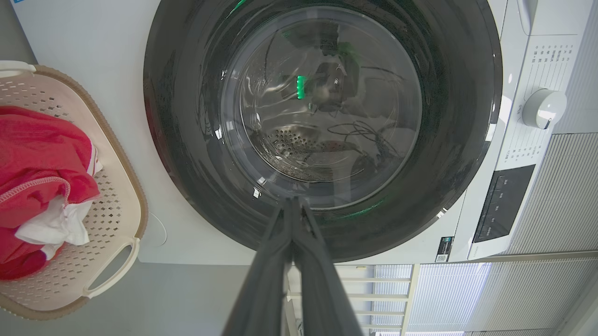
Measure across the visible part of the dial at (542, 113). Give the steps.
True span ≈ 5.0 cm
Opposite edges: (539, 128), (548, 89)
Span in the image = √((548 - 539)² + (128 - 89)²) = 40 px
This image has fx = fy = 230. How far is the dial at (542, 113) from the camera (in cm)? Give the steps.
Distance from the camera = focal length × true span / span in the image = 230 × 5.0 / 40 = 28.8 cm
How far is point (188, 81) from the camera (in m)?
0.281
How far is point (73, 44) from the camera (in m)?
0.300
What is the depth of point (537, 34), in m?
0.251
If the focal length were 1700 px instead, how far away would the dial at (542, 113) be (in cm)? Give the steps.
Distance from the camera = focal length × true span / span in the image = 1700 × 5.0 / 40 = 212.5 cm
